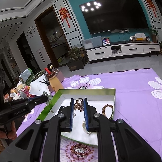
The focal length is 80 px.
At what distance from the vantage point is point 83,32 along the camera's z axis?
68.93 inches

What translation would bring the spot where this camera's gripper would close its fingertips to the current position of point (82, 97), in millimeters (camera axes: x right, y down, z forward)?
(10, 42, 226)

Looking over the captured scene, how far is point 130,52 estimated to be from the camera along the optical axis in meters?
1.42

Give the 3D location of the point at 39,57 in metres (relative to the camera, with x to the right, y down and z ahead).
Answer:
(-1.662, -0.927, 2.648)

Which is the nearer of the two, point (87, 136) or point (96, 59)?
point (87, 136)

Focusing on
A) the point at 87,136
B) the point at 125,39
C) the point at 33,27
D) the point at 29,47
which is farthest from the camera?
the point at 29,47

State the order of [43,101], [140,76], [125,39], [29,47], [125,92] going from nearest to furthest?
1. [43,101]
2. [125,92]
3. [140,76]
4. [125,39]
5. [29,47]

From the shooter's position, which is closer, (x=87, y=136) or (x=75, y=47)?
(x=87, y=136)

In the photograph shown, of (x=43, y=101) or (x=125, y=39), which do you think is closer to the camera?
(x=43, y=101)

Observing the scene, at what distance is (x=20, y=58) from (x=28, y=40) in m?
1.16

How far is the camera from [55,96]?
36.4 cm

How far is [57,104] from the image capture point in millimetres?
368

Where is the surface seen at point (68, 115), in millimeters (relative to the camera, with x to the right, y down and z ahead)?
(-14, 39, 80)

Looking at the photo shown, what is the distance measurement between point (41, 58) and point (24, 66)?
1.32m

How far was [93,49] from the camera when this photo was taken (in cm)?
166.8

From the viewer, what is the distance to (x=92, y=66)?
5.834 feet

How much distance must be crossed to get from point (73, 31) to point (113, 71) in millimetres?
1493

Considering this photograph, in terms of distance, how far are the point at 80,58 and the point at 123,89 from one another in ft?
5.26

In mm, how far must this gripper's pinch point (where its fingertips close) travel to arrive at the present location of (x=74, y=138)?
187

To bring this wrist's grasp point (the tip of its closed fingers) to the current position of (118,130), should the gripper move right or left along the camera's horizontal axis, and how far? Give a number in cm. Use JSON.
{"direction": "right", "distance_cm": 3.6}

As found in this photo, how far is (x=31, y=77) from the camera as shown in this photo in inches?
25.16

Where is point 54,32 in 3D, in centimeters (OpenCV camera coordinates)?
(-143.9, -267.6, 341.7)

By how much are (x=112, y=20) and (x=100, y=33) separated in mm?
500

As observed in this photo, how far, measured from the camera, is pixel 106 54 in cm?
164.8

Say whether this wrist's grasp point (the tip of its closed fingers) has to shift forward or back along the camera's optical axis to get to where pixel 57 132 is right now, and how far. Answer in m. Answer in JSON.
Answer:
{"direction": "back", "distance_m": 0.078}

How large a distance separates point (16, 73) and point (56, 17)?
350.8 centimetres

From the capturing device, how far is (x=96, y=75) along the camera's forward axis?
20.49 inches
